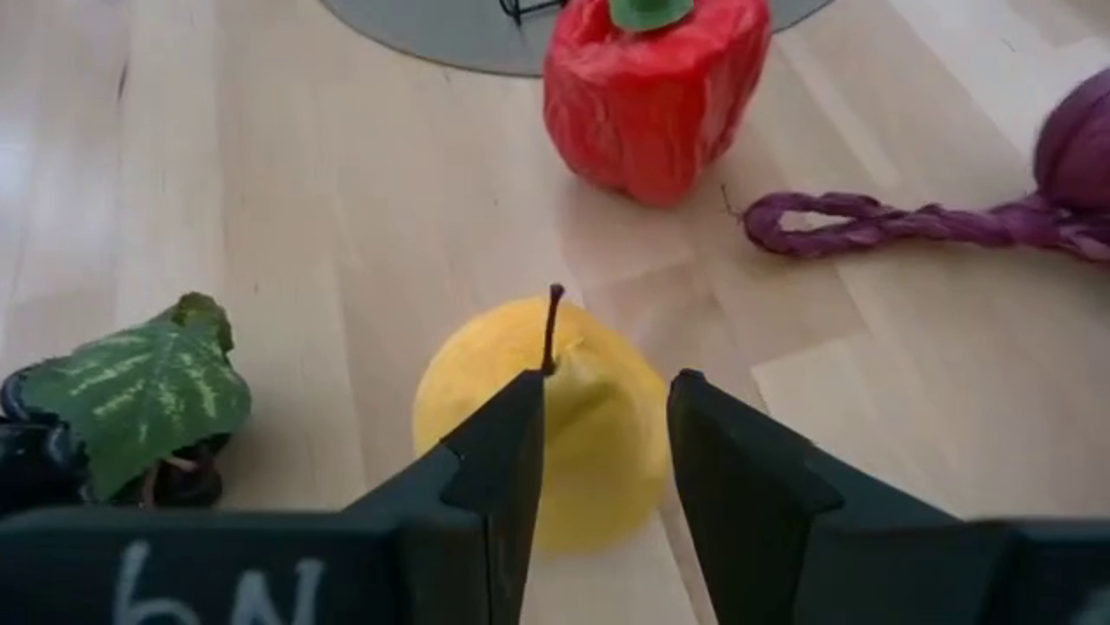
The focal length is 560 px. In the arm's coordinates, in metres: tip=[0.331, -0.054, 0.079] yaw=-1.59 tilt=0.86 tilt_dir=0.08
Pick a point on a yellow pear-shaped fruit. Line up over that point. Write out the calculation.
Yellow pear-shaped fruit: at (607, 460)
Going straight down, the gripper lands at: (609, 423)
Error right in the picture ≈ -0.001 m
Error up in the picture ≈ -0.005 m
Picture right, in the arm's axes = (cos(yaw), sin(yaw)) = (cos(-1.59), sin(-1.59)) = (-0.019, -1.000)
Picture up, in the arm's axes = (-sin(yaw), cos(yaw)) = (1.000, -0.019)
Move = error right × picture right + error up × picture up = -0.001 × (-0.019, -1.000) + (-0.005) × (1.000, -0.019) = (-0.005, 0.001) m
Goal = tip + move = (0.331, -0.054) + (-0.005, 0.001) = (0.326, -0.053) m
Distance to move = √((-0.005)² + 0.001²) = 0.005 m
Lined up to begin with (within 0.02 m)? 0.005 < 0.02, so yes
